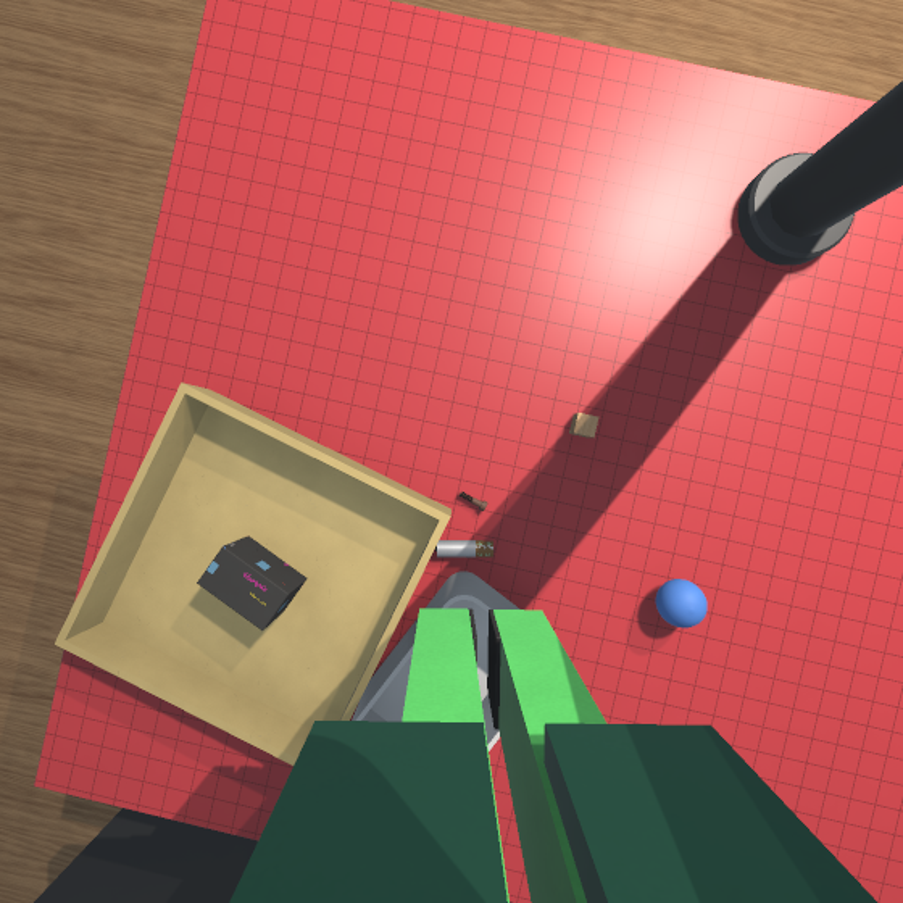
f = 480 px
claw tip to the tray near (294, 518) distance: 0.343 m
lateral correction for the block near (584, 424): Right
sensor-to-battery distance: 0.421 m
